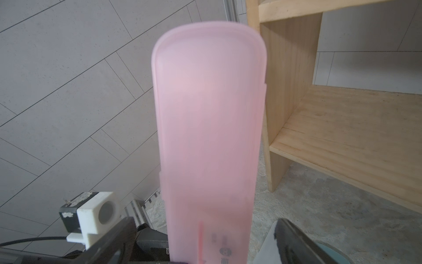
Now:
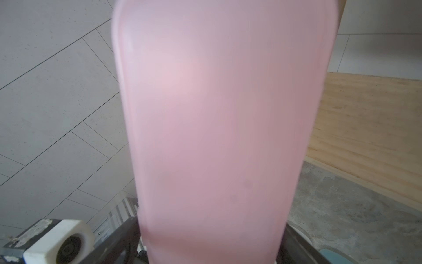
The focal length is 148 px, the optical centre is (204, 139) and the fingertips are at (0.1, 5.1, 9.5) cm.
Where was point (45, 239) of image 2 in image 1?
[90, 202]
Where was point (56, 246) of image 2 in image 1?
[98, 206]
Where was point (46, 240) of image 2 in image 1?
[91, 202]
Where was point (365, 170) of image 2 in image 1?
[338, 165]
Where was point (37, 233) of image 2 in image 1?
[83, 199]
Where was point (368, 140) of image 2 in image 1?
[341, 141]
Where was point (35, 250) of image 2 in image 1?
[85, 207]
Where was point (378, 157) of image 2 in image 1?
[349, 155]
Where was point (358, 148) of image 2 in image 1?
[333, 147]
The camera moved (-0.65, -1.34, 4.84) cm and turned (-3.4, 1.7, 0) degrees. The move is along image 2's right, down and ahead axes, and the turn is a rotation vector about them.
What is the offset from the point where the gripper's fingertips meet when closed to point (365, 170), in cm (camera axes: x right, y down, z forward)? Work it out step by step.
In image 1: (338, 165)
Lens distortion: small
Without the rotation = (338, 165) rotated by (3.4, -1.7, 0) degrees = (329, 155)
Parallax in x = 329 - 365 = -36 px
Pixels from centre = 329 - 204 = 125 px
Depth = (focal length × move right - pixels from centre × move ahead) / parallax = (148 × (-0.65) - 125 × 4.84) / (-36) = (-96.2 - 605) / (-36) = -701.2 / (-36) = 19.5 cm
Right of the camera ≈ 21.2 cm
Down from the camera ≈ 3.7 cm
From the fingertips = (right, down, depth) - fingertips = (21.2, 3.7, 19.5) - (0.1, 5.1, 9.5) = (21.1, -1.4, 10.0) cm
Between the fingers? no
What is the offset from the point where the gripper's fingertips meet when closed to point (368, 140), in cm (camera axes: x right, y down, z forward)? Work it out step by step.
In image 1: (341, 141)
Lens distortion: small
Without the rotation = (341, 141) rotated by (3.4, -1.7, 0) degrees = (333, 132)
Parallax in x = 333 - 368 = -35 px
Pixels from centre = 333 - 204 = 129 px
Depth = (focal length × move right - pixels from centre × move ahead) / parallax = (148 × (-0.65) - 129 × 4.84) / (-35) = (-96.2 - 624.36) / (-35) = -720.56 / (-35) = 20.6 cm
Right of the camera = (x - centre x) × depth / focal length = (368 - 204) × 20.6 / 148 = 22.8 cm
Down from the camera = (y - centre y) × depth / focal length = (140 - 139) × 20.6 / 148 = 0.1 cm
From the fingertips = (right, down, depth) - fingertips = (22.8, 0.1, 20.6) - (0.1, 5.1, 9.5) = (22.7, -5.0, 11.1) cm
Between the fingers? no
